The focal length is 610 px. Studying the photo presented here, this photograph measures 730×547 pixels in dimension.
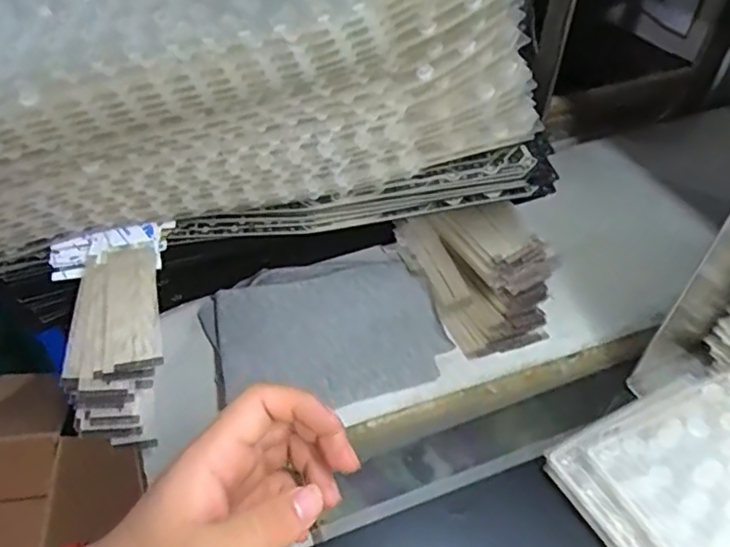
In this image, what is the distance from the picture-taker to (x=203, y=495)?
26.3 centimetres

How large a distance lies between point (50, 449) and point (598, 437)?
0.923m

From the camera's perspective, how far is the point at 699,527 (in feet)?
1.088

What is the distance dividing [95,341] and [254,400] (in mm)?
109

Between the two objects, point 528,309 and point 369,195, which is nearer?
point 369,195

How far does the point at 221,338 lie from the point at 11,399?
0.843m

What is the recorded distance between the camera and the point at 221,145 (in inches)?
13.99

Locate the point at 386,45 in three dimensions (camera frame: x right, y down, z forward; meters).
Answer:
(0.011, -0.128, 0.338)

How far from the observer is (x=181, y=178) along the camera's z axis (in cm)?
34.8

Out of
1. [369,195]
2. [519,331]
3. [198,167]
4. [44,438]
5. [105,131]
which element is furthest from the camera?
[44,438]

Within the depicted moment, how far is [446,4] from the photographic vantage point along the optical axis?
342 millimetres

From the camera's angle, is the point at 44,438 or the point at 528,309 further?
the point at 44,438

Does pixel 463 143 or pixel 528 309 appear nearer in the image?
pixel 463 143

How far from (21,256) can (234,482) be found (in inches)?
8.15

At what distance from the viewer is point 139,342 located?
1.056 feet

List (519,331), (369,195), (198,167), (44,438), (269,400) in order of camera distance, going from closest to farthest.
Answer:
1. (269,400)
2. (198,167)
3. (369,195)
4. (519,331)
5. (44,438)

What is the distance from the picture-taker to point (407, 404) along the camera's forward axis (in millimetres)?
394

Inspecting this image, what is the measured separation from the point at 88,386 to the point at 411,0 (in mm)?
274

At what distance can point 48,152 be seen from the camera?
308mm

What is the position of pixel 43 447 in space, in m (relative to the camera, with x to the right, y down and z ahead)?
(-0.541, 0.293, 0.972)

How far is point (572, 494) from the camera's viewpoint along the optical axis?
1.157 ft

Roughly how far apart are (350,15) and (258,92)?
65 millimetres

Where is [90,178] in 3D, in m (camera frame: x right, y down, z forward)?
(-0.158, -0.055, 0.329)
